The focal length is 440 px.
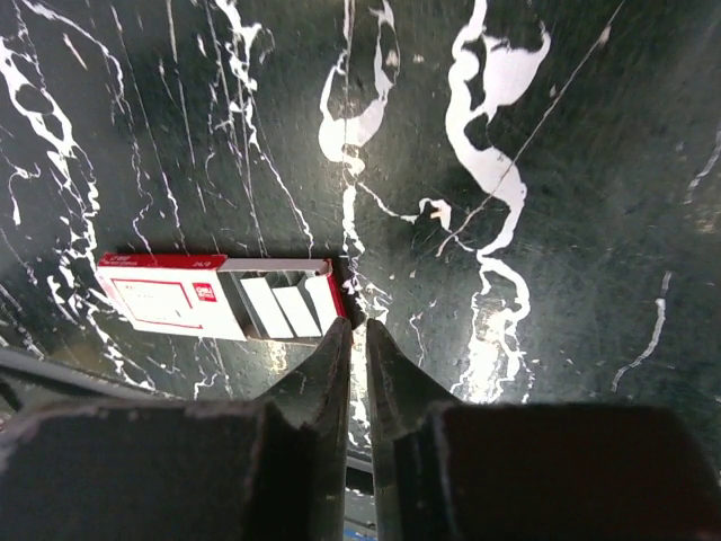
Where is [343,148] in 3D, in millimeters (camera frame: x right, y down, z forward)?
(-7, -40, 139)

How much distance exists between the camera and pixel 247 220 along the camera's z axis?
0.17 m

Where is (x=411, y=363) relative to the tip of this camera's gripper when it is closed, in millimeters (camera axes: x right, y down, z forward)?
(13, 1, -48)

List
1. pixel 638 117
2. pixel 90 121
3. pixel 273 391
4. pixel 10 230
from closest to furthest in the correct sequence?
1. pixel 273 391
2. pixel 638 117
3. pixel 90 121
4. pixel 10 230

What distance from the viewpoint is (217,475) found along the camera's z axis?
3.6 cm

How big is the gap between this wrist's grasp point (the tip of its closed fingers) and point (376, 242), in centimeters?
3.2

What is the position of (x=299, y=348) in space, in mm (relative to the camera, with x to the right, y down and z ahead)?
(-31, 34, 207)

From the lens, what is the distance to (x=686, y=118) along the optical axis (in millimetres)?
105

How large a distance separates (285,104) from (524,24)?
7.0 centimetres

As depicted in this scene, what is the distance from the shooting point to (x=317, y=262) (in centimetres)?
16.7

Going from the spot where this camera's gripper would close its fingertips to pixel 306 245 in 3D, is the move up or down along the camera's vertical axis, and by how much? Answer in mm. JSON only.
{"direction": "up", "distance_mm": 31}

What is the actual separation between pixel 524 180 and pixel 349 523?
10.72 inches

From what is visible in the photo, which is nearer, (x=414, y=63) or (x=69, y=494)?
(x=69, y=494)

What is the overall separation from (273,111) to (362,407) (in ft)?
0.48

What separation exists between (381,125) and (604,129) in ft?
0.20

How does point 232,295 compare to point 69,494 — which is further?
point 232,295

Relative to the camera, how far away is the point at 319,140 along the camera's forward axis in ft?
0.46

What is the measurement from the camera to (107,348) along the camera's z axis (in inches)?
10.60

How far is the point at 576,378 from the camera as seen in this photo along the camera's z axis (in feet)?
0.54

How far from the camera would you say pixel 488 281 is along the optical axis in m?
0.15

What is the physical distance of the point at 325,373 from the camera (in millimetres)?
98

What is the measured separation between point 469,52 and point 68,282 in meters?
0.23

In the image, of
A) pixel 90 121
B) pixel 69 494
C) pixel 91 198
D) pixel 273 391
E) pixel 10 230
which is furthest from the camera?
pixel 10 230

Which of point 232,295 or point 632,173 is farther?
point 232,295

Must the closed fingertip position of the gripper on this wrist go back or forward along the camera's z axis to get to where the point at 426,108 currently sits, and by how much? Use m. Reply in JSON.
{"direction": "back", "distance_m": 0.026}

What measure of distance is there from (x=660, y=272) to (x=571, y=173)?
4.2cm

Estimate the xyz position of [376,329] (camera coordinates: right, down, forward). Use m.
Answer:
(0.003, 0.016, 0.129)
